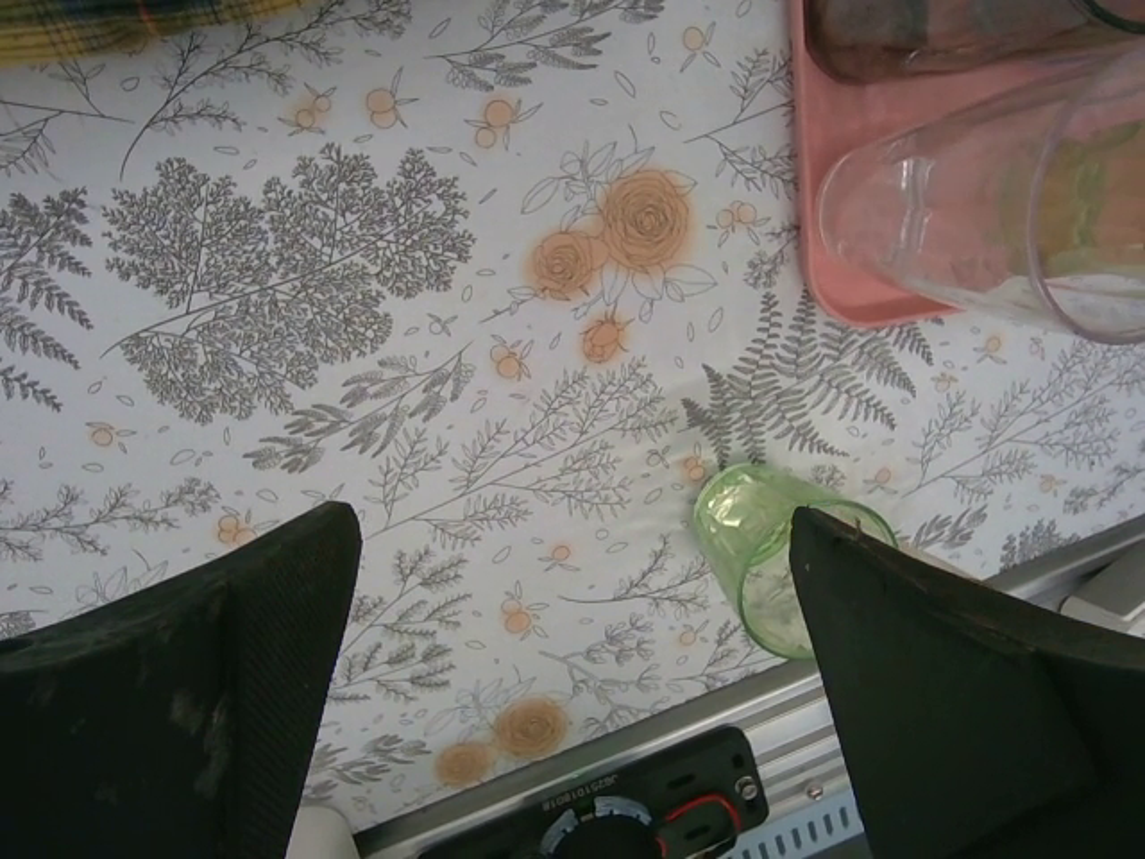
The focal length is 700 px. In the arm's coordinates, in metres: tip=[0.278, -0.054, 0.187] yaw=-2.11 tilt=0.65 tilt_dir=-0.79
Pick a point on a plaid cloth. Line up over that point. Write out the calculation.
Plaid cloth: at (42, 31)
Going straight down, the gripper lands at: (503, 379)
Gap right in the image ≈ -0.155 m
Gap up in the image ≈ 0.130 m
Image right, in the arm's axes = (cos(yaw), sin(yaw)) = (cos(-2.11), sin(-2.11)) = (-0.513, -0.858)
Image up, in the arm's axes = (-sin(yaw), cos(yaw)) = (0.858, -0.513)
Move = gap right · image right + gap up · image up = -0.155 · (-0.513, -0.858) + 0.130 · (0.858, -0.513) = (0.191, 0.066) m
New position = tip + move = (0.278, -0.054) + (0.191, 0.066) = (0.469, 0.012) m
Distance to move = √(0.191² + 0.066²) = 0.202 m
Lined up before the move (within 0.02 m)? 0.202 ≥ 0.02, so no
